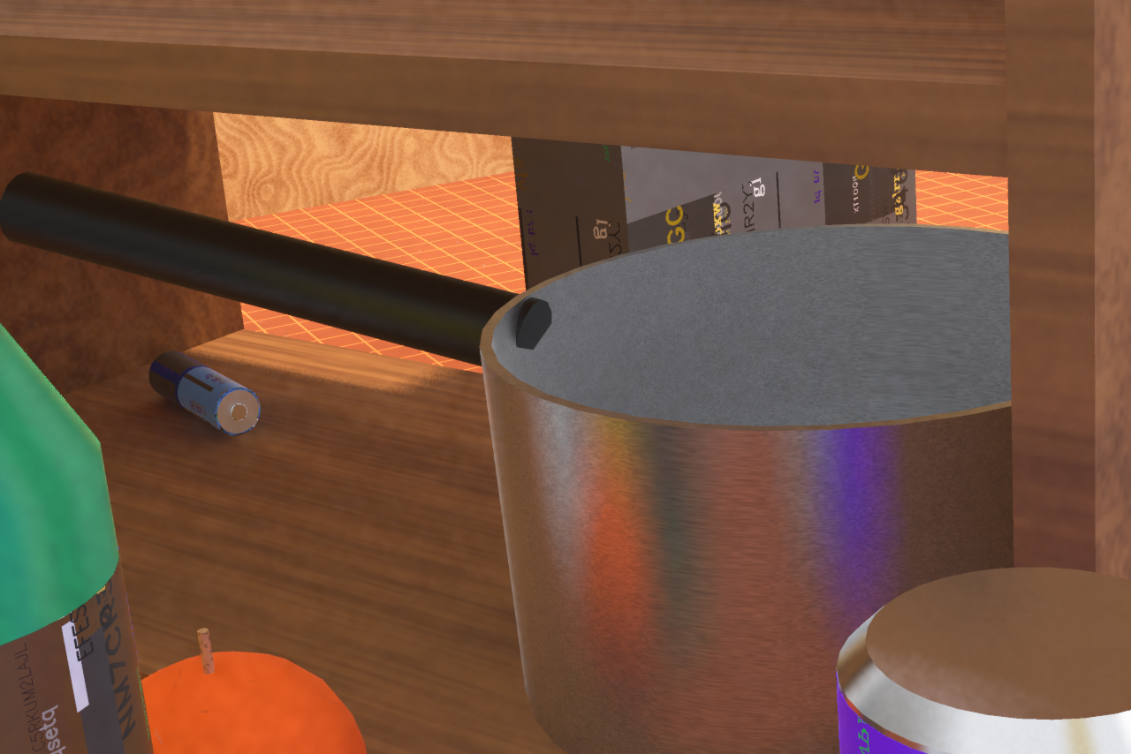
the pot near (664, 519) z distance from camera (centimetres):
43
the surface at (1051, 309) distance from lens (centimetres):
33
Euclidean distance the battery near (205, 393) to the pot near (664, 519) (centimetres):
34
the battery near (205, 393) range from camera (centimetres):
73
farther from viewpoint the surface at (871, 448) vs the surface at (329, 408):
surface at (329, 408)
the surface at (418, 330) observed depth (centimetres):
53
